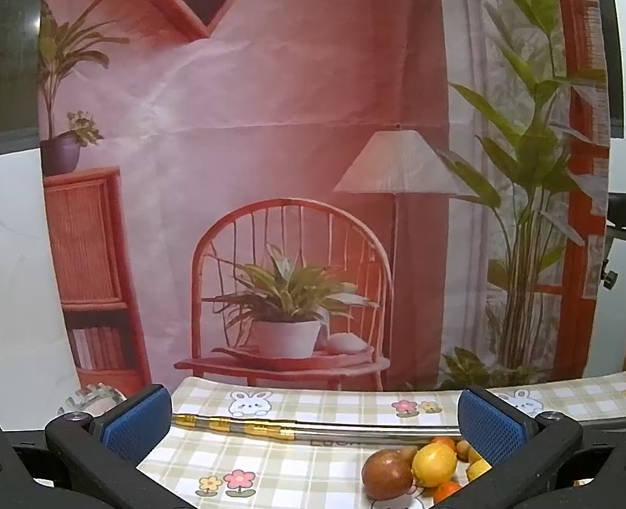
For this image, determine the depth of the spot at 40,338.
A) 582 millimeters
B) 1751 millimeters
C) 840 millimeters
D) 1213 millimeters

D

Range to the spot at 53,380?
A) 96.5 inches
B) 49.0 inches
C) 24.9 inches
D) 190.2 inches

B

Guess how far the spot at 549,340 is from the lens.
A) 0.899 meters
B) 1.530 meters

A

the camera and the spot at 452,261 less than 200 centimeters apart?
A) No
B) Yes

B

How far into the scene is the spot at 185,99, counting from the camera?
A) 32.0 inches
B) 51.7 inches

A

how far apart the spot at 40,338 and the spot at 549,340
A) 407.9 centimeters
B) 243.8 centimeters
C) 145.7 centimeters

C

